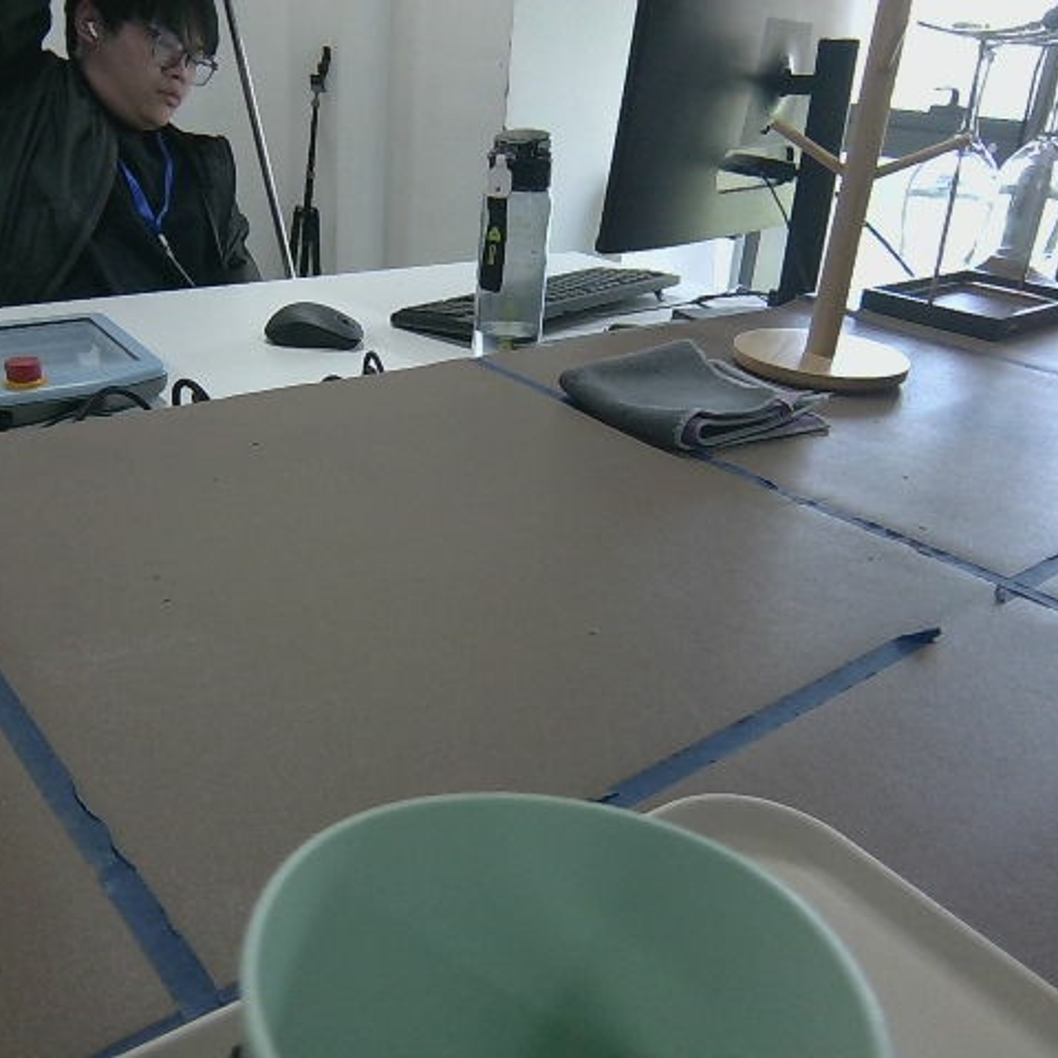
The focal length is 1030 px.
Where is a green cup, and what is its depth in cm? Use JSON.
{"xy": [459, 924], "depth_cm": 17.9}
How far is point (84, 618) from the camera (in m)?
0.397
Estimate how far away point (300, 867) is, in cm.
16.3
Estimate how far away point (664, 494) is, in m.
0.537
